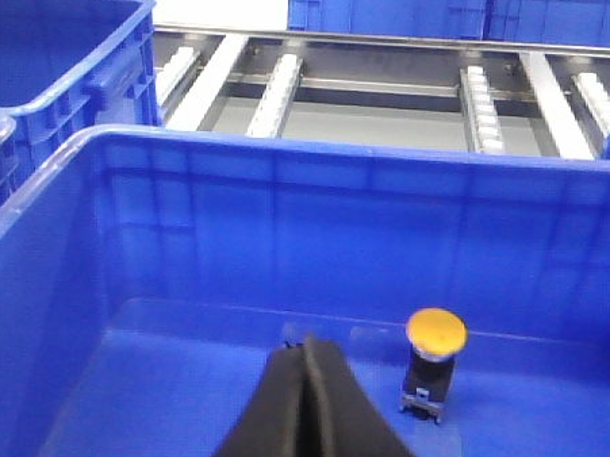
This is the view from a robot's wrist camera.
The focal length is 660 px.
Input: With the yellow button as the destination, does the blue box located at (529, 12) travel closer to the camera or farther from the camera?
Output: closer
Input: What horizontal direction, left or right, takes the blue bin located at (62, 45) to the blue box located at (529, 12) in this picture?
Output: right
Input: The blue box located at (529, 12) is the goal: which vertical direction on screen gets the yellow button there?
Output: up
Input: From the camera's view, does the yellow button sit to the right or to the left of the blue box located at (529, 12)?
Output: left
Input: As seen in the frame, should the yellow button be carried up or down to reach the blue bin located at (62, 45)?
Output: up
Input: The yellow button is staying where it is; to get the blue bin located at (62, 45) there, must it go farther from the camera or closer to it?
Output: closer
